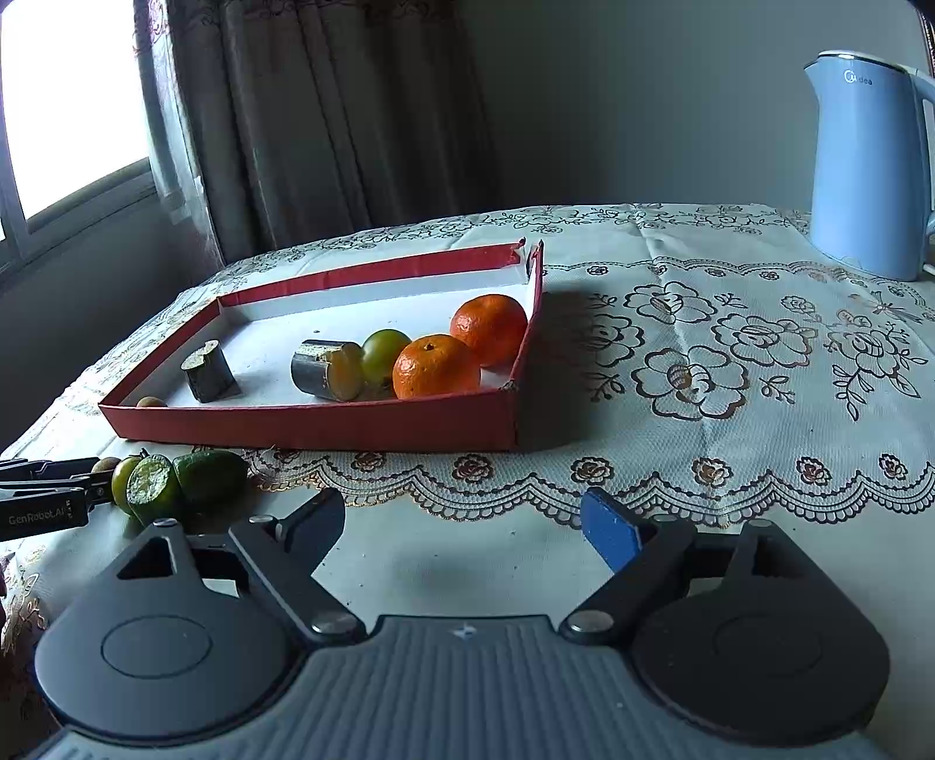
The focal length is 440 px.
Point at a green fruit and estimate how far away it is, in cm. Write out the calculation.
Location: (381, 349)
Edge pixels: (369, 383), (393, 329)
Size in the image = sqrt((393 - 369)^2 + (383 - 329)^2) = 59 px
Real size ≈ 3.3 cm
Depth = focal length * real size / size in the image = 440 * 3.3 / 59 = 24.6 cm
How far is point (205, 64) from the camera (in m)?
0.545
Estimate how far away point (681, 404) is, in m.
0.198
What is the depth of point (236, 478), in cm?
20.0
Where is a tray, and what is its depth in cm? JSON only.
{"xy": [414, 294], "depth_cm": 35.6}
